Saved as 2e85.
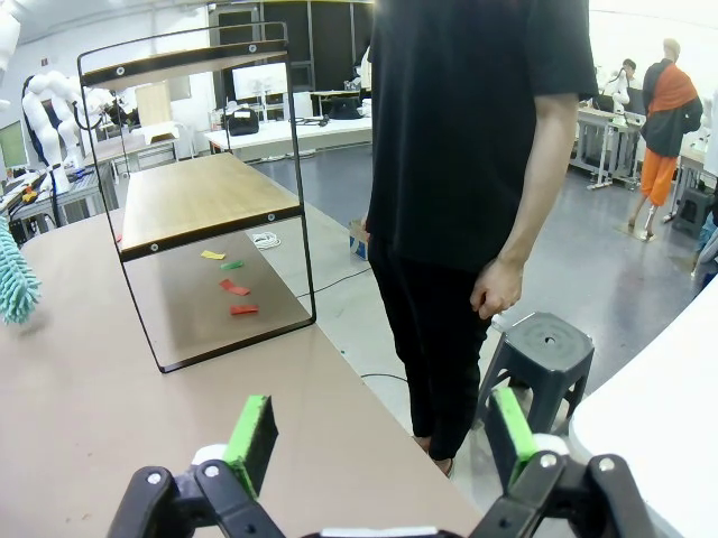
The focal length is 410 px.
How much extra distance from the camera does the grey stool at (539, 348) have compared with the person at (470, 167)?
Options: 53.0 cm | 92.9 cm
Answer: 53.0 cm
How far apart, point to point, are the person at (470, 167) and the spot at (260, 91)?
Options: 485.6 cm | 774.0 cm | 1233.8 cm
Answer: 485.6 cm
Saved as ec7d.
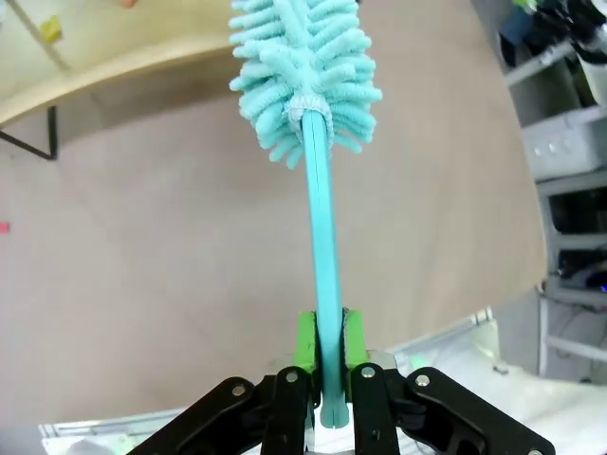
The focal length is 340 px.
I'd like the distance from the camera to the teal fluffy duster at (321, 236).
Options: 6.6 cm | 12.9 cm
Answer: 12.9 cm
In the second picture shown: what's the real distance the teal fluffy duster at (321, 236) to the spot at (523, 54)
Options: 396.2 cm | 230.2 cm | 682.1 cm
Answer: 230.2 cm
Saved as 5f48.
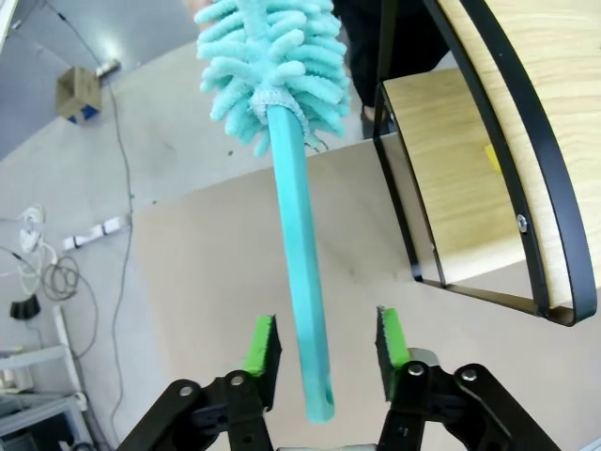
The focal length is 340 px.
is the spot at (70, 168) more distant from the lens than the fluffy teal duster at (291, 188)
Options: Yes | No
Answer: Yes
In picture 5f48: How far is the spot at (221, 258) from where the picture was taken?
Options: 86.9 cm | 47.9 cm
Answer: 47.9 cm
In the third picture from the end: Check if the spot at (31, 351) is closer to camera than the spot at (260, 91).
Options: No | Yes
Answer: Yes
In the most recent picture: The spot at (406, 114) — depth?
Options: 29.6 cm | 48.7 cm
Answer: 29.6 cm
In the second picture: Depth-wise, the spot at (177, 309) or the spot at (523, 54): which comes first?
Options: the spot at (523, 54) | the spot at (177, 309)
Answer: the spot at (177, 309)
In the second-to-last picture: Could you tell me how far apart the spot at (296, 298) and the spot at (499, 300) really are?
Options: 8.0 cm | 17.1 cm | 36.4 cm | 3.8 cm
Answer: 36.4 cm
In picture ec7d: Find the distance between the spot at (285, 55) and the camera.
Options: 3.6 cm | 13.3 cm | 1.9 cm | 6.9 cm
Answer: 13.3 cm
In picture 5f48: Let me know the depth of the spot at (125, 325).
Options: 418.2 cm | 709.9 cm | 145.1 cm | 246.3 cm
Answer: 145.1 cm
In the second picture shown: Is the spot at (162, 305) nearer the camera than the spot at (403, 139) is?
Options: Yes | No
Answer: Yes
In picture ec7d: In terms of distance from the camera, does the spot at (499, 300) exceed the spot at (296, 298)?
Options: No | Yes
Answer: Yes
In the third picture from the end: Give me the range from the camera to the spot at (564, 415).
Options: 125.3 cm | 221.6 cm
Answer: 125.3 cm
